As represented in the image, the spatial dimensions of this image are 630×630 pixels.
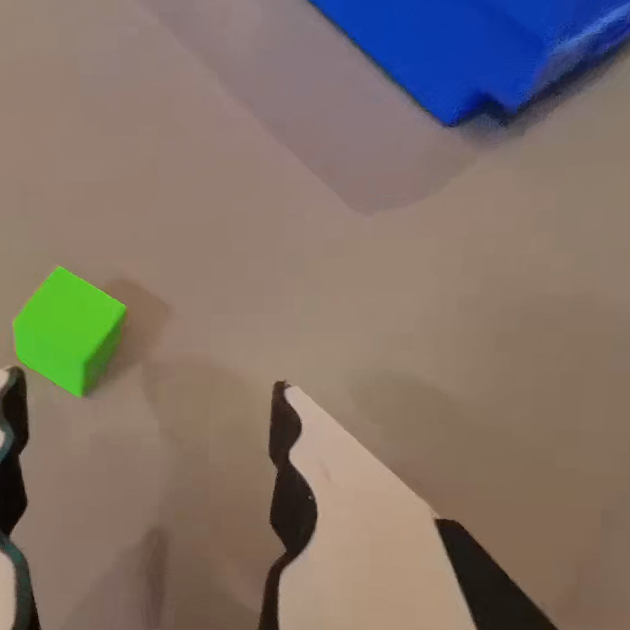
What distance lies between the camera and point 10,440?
96 mm

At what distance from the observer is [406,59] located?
31.7 centimetres

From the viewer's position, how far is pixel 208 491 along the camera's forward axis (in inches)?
7.44

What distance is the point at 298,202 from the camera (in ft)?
0.88

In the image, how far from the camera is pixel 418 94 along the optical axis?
1.061 ft

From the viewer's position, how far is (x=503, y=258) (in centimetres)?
29.6

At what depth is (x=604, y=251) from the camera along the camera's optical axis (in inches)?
12.63

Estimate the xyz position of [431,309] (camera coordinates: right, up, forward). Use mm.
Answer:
(42, -2, 266)

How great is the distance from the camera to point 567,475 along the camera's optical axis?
9.78 inches

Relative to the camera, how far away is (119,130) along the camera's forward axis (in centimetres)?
25.3
